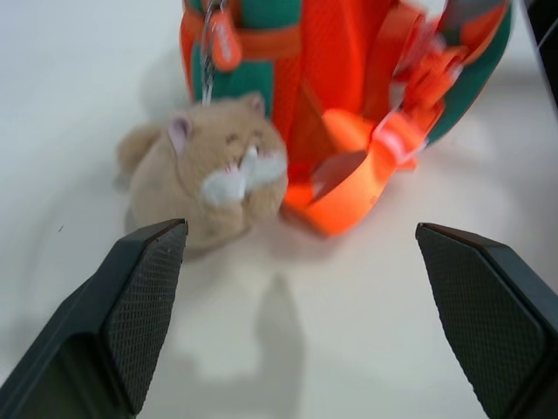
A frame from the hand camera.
Measured from the camera, the farther of the plush at (209, 175) and point (68, 314) is the plush at (209, 175).
The image puts point (520, 376) at a depth of 6.3cm.
Of point (390, 57) and point (145, 388), the camera is closer to point (145, 388).
Between point (273, 100) and point (417, 35), the one that lies farther from the camera is point (417, 35).
The estimated depth of point (309, 96) from the camera is 21.2cm.
